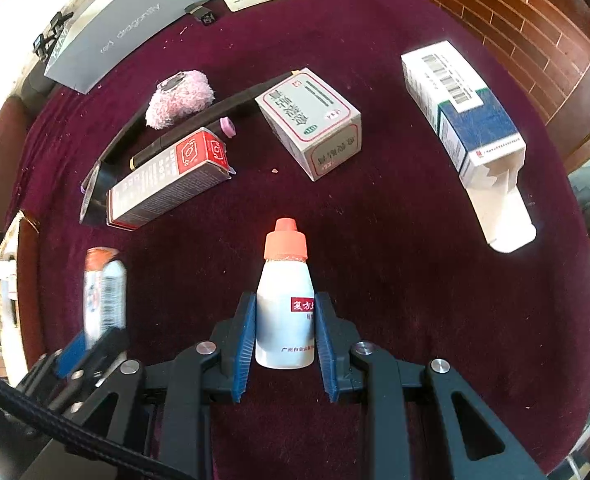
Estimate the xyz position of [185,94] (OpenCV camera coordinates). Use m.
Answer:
(-0.083, -0.111, 0.159)

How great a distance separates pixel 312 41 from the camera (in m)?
0.178

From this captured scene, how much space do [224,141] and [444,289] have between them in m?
0.178

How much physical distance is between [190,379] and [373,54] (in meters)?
0.234

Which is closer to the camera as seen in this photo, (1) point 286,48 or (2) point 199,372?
(2) point 199,372

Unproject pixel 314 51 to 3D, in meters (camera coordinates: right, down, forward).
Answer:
(0.018, -0.162, 0.176)

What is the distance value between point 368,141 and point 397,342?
0.122m

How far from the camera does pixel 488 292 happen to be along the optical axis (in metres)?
0.115

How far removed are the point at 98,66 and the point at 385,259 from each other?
420mm

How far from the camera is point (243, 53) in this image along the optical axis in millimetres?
197

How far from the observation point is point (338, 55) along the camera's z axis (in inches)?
6.62

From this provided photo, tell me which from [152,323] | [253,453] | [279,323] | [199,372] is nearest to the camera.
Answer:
[199,372]

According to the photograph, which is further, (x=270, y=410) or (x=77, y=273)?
(x=77, y=273)

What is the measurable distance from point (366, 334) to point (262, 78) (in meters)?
0.207

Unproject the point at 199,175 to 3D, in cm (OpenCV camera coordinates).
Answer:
(-6.2, -4.2, 15.4)

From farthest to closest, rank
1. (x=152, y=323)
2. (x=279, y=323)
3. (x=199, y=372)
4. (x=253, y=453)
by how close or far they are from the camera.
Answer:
(x=152, y=323) > (x=253, y=453) > (x=279, y=323) > (x=199, y=372)

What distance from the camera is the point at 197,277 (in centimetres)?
16.7

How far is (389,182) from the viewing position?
0.142m

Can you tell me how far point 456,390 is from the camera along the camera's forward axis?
5.4cm

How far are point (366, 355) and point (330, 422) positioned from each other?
9.2cm

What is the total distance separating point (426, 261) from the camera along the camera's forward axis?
12.9 centimetres

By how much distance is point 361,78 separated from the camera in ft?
0.521

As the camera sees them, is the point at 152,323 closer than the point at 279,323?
No
